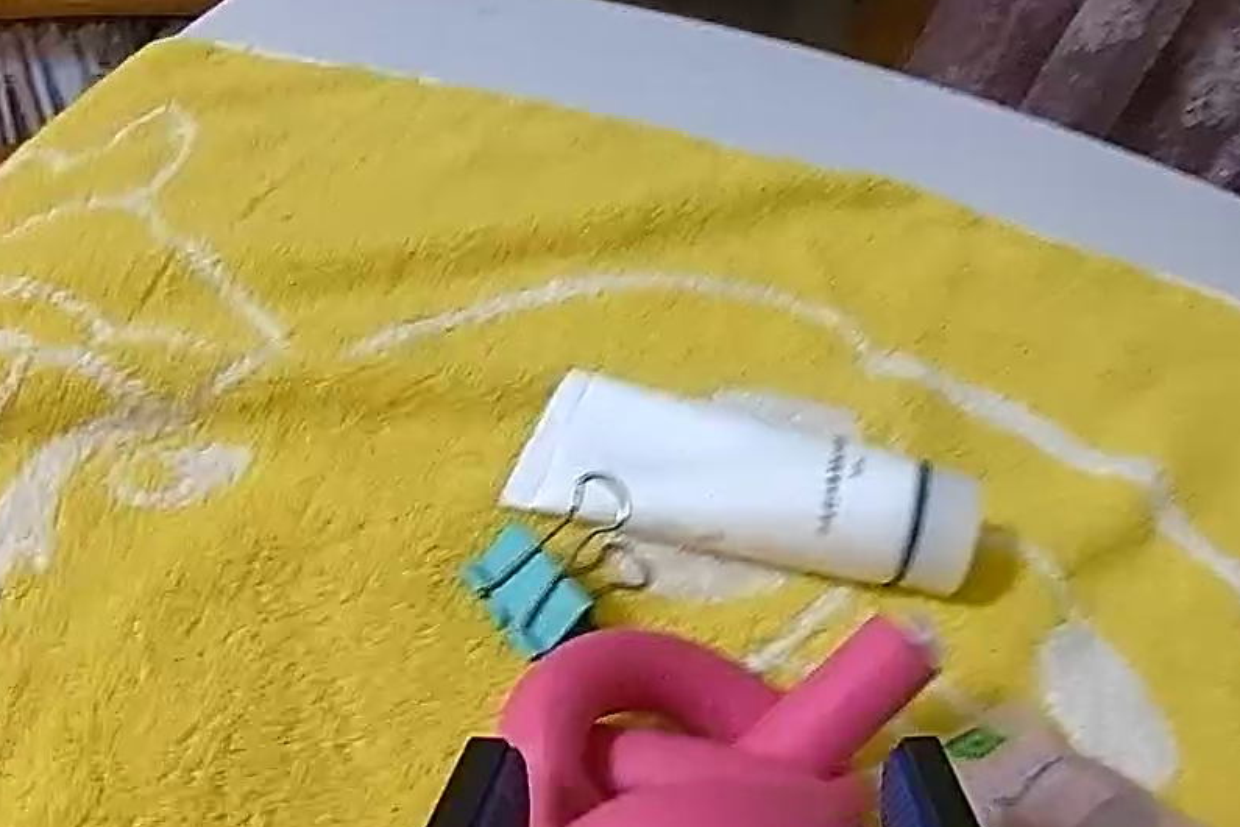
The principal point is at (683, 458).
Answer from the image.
(1) Roughly where is the white tube relative to the camera, in cm? Use x right, y down, z forward for the axes and give x, y, z.
Solution: 1.0, -0.3, 20.1
(2) Where is the teal binder clip located with respect to the camera? Answer as x, y, z in cm, with axes x right, y down, z forward.
Solution: -3.3, 1.4, 18.0
